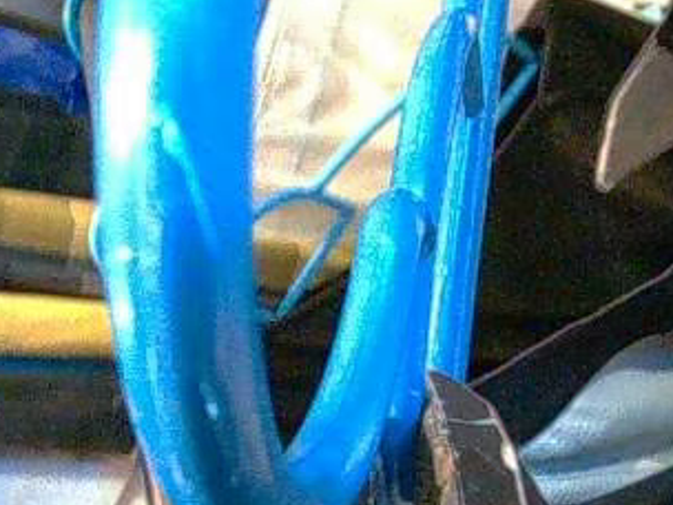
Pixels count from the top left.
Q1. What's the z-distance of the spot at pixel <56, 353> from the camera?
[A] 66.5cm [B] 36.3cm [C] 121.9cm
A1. [B] 36.3cm

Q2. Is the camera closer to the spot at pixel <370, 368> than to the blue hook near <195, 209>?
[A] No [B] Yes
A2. [A] No

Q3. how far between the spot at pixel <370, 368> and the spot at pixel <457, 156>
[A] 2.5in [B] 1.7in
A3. [A] 2.5in

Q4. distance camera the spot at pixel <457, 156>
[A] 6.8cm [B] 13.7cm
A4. [B] 13.7cm

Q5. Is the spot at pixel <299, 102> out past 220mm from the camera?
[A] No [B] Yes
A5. [B] Yes

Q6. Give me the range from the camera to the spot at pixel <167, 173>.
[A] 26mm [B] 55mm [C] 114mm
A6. [B] 55mm

